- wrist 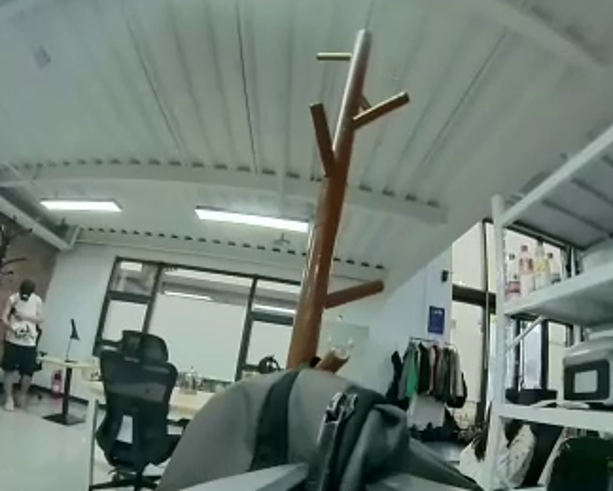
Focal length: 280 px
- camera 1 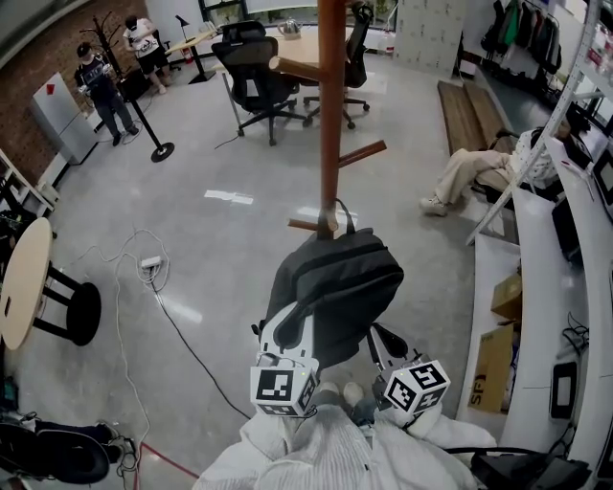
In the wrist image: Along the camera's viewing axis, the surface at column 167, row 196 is 11.4 feet out.
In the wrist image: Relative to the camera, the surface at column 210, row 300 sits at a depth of 13.9 feet.
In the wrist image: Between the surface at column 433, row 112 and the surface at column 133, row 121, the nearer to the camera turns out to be the surface at column 433, row 112.
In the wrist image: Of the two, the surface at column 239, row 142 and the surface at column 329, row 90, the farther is the surface at column 239, row 142.
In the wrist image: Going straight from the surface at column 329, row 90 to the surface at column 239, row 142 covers 3.2 feet.
